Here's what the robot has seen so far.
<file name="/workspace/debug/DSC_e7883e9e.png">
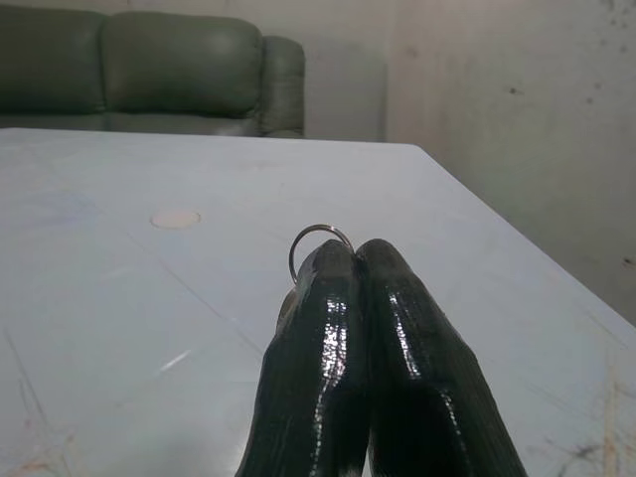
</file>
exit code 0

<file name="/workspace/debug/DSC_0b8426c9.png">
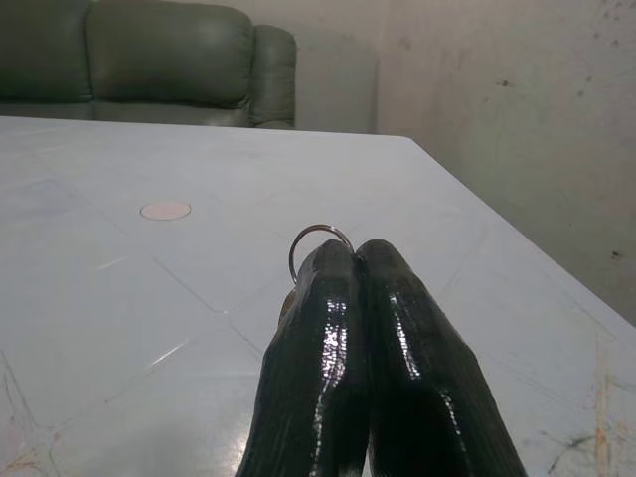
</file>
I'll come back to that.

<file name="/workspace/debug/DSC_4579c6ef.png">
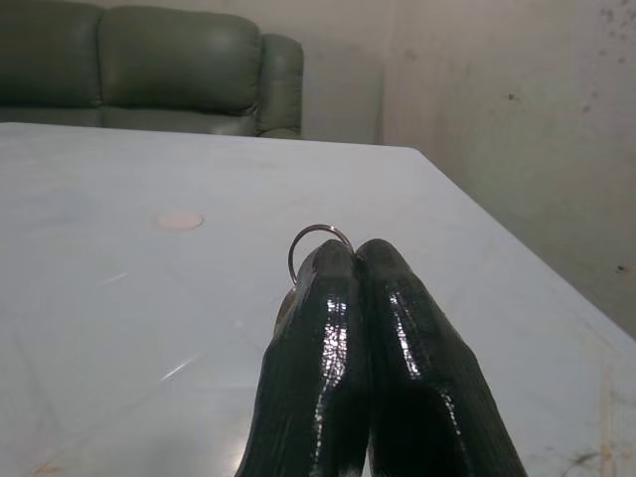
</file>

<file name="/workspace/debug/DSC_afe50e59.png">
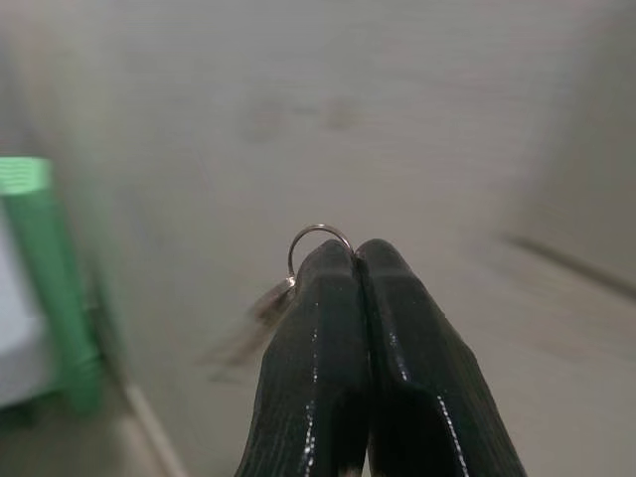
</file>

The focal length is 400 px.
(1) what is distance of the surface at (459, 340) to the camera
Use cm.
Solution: approximately 6.7 cm
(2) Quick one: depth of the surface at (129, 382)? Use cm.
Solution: approximately 90.1 cm
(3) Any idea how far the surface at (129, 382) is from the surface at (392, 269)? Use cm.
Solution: approximately 99.0 cm
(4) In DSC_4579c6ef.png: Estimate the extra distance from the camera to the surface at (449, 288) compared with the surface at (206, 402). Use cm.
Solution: approximately 13.1 cm
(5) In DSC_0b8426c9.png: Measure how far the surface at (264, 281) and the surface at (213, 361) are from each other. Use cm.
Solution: approximately 8.8 cm
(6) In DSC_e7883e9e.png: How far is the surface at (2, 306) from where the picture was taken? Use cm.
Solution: approximately 27.0 cm
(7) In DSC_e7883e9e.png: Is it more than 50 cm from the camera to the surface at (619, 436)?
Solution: nope
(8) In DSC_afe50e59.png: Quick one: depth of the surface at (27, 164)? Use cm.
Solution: approximately 90.3 cm
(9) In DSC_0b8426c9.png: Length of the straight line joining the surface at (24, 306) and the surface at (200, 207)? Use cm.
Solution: approximately 19.0 cm
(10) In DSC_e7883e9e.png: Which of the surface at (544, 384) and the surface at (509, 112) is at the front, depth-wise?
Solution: the surface at (544, 384)
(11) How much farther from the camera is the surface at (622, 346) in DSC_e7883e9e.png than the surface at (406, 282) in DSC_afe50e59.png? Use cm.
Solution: 21.6 cm
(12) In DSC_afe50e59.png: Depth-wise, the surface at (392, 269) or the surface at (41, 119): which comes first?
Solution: the surface at (392, 269)
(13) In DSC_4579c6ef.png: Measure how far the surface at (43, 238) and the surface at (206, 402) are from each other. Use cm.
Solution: approximately 24.6 cm
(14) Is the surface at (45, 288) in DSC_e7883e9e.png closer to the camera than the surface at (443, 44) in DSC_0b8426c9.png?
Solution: yep
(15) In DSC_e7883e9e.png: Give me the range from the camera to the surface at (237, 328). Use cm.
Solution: approximately 27.0 cm
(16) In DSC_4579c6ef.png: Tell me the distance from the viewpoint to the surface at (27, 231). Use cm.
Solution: approximately 36.3 cm
